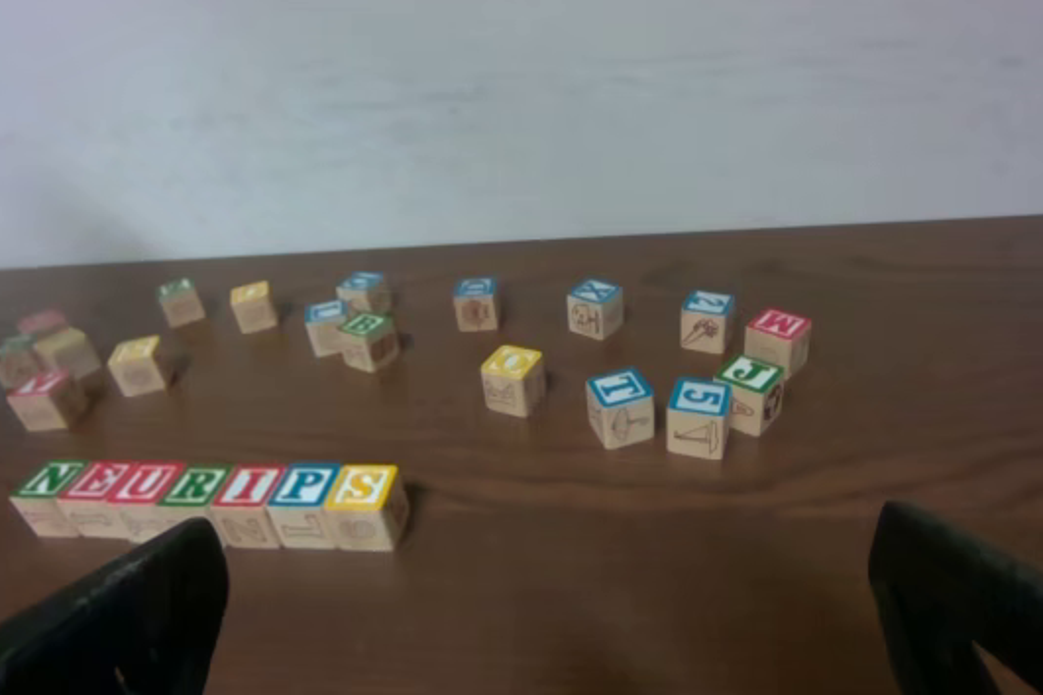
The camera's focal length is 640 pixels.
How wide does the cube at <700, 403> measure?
~0.031m
